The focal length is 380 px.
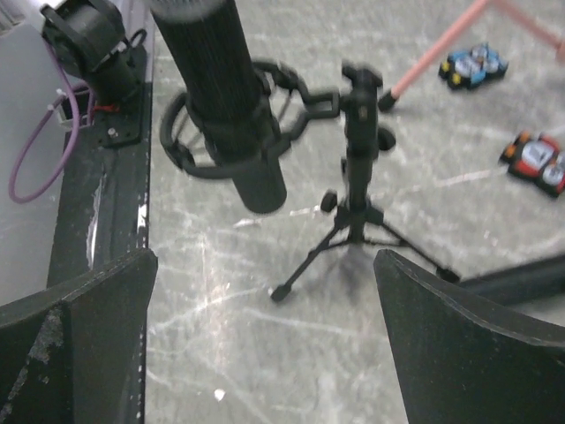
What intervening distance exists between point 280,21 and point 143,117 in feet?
0.862

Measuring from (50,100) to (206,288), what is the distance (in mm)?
420

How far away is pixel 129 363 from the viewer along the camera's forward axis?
0.417 feet

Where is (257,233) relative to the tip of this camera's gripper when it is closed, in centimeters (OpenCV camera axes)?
(-2.0, 0.6, 28.0)

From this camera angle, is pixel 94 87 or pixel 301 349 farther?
pixel 94 87

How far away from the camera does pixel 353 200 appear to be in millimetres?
310

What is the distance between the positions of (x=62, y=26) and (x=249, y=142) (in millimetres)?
353

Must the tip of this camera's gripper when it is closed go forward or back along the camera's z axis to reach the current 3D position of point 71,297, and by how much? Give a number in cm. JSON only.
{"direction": "back", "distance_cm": 5.5}

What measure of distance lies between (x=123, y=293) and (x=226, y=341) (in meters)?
0.275

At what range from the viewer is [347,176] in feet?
0.931

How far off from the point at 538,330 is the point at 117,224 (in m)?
0.460

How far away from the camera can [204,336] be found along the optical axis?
38.2 centimetres

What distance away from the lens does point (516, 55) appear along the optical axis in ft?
1.633

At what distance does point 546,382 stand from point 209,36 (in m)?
0.176

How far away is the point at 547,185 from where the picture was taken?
39.2 centimetres

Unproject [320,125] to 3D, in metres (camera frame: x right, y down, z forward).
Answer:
(0.047, -0.110, 0.489)

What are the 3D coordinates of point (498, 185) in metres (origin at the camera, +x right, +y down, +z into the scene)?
(0.232, -0.028, 0.414)

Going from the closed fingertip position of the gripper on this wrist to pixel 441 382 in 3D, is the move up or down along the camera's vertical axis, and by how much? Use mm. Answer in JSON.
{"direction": "down", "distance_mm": 22}

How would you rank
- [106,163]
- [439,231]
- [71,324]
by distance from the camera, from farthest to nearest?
[106,163] > [439,231] > [71,324]

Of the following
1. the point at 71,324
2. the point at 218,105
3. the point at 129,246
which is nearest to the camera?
the point at 71,324

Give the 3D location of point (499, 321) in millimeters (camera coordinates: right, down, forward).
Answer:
(44, 22, 78)

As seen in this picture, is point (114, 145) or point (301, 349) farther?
point (114, 145)

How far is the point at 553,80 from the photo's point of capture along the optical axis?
0.470 m

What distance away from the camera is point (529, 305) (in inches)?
13.86

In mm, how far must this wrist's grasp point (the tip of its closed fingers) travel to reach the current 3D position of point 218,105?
100

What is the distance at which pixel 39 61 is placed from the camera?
0.642 metres

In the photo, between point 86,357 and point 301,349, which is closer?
point 86,357
